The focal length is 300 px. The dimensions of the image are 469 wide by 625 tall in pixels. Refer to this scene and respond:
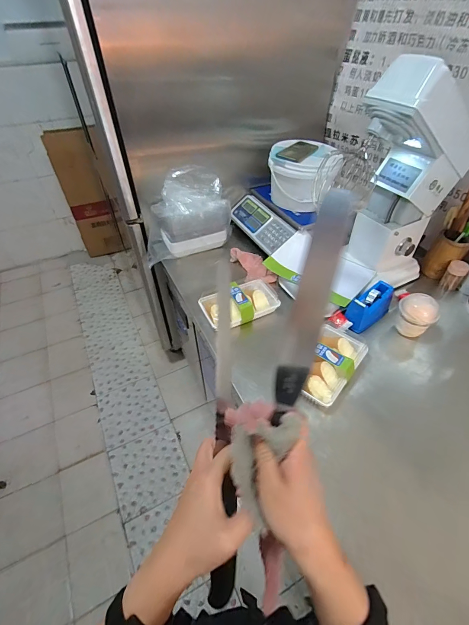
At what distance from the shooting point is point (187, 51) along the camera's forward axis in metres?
1.72

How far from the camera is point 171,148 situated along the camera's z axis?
1.42m

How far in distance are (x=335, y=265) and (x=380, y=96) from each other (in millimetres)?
415

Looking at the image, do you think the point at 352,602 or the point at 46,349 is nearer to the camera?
the point at 352,602

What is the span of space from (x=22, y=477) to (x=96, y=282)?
4.096ft

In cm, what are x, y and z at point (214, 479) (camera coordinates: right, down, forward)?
(-2.0, 16.6, 30.2)

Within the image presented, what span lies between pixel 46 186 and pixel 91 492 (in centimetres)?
186.9

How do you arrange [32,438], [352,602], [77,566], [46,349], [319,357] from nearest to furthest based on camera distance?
[352,602] → [319,357] → [77,566] → [32,438] → [46,349]

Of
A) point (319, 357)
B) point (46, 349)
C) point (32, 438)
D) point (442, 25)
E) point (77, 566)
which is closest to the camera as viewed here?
point (319, 357)

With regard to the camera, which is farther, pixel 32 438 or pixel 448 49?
pixel 32 438

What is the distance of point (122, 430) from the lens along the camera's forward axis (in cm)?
140.9

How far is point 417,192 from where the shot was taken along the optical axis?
754 millimetres

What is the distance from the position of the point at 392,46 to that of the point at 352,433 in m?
1.06

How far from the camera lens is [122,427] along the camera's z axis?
55.96 inches

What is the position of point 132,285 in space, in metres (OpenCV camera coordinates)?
(-0.702, -0.186, 2.100)

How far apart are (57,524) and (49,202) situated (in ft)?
6.20

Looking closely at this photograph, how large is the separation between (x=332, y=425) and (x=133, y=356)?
1331 millimetres

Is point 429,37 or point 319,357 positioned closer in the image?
point 319,357

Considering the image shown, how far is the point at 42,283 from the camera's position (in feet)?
6.87

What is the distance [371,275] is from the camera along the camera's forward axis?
34.58 inches

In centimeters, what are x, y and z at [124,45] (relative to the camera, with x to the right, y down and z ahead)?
(-57.6, -139.9, 159.2)

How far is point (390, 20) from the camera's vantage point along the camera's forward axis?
2.782ft

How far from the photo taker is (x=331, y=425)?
637mm
